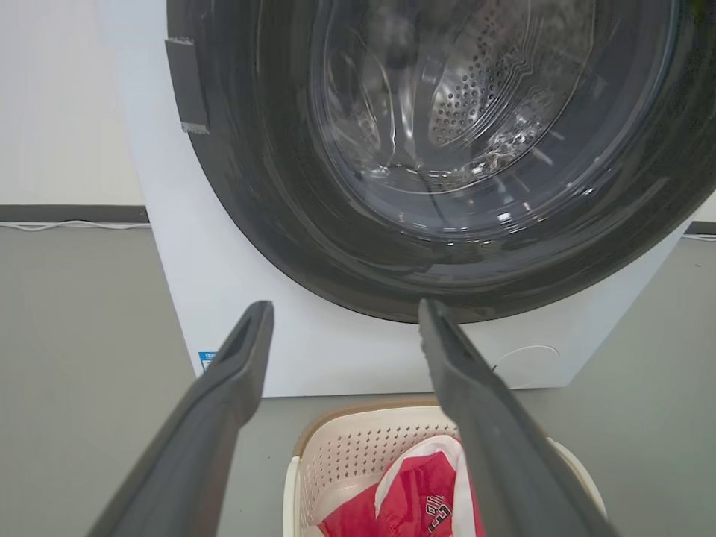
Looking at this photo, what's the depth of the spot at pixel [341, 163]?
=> 13.2 in
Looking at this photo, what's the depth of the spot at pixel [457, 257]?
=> 14.9 in
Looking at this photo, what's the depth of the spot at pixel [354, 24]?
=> 11.2 in
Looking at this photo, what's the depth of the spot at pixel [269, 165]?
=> 11.8 in
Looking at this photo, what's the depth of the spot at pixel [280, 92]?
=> 10.9 in
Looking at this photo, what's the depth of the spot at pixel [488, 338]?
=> 20.2 in
